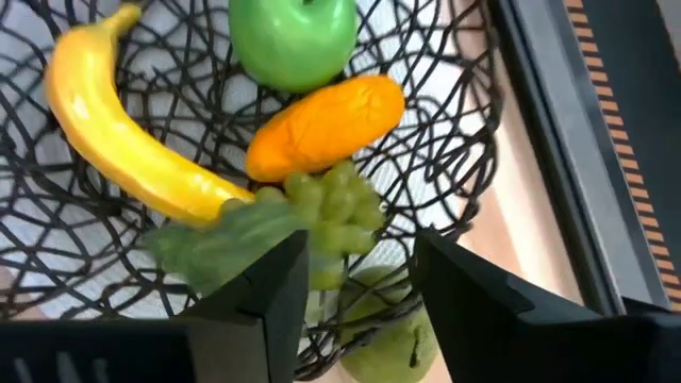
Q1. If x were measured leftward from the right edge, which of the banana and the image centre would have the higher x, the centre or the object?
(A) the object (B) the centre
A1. (A)

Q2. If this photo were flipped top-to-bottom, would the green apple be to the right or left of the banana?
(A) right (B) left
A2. (A)

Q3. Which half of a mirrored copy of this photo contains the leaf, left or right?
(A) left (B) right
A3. (B)

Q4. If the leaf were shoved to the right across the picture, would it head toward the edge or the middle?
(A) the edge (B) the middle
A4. (B)

